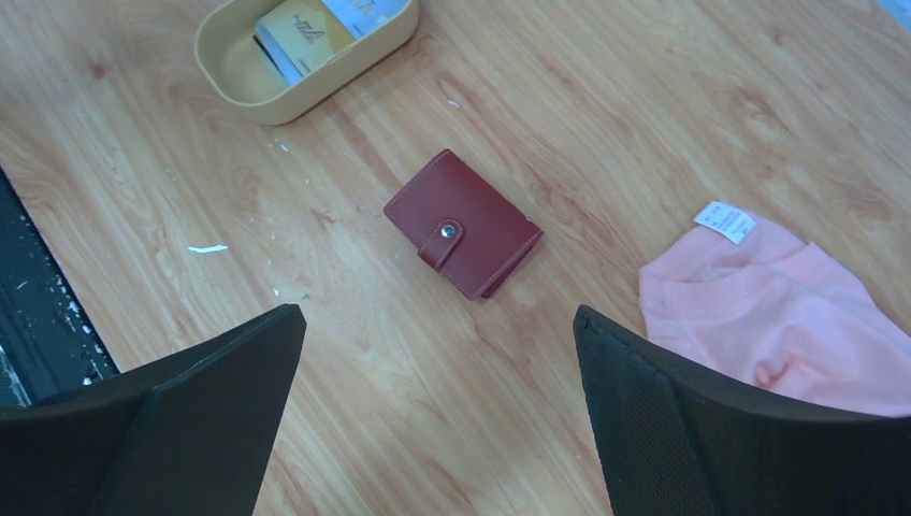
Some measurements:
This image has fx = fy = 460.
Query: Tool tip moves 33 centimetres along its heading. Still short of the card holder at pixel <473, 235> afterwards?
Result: no
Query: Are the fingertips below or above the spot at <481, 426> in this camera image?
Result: above
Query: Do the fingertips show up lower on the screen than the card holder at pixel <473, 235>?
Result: yes
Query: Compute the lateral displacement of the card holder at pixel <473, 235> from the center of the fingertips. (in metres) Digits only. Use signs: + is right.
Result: 0.022
